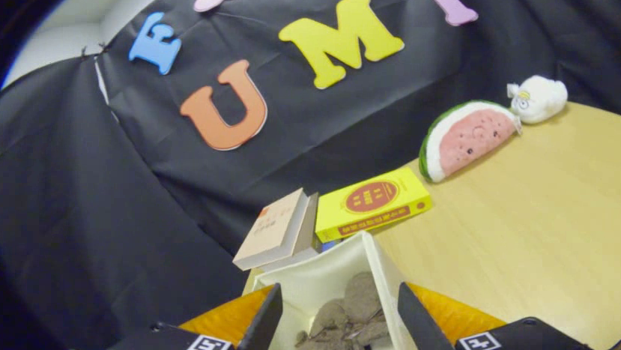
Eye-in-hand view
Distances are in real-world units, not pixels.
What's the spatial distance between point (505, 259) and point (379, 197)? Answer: It comes to 33.0cm.
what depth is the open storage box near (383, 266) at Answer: About 23.3cm.
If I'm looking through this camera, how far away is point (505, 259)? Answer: Roughly 25.0cm from the viewpoint.
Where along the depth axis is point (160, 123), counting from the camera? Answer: Close to 84.8cm.
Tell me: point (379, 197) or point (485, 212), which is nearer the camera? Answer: Point (485, 212) is nearer.
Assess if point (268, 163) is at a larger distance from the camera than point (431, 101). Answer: Yes
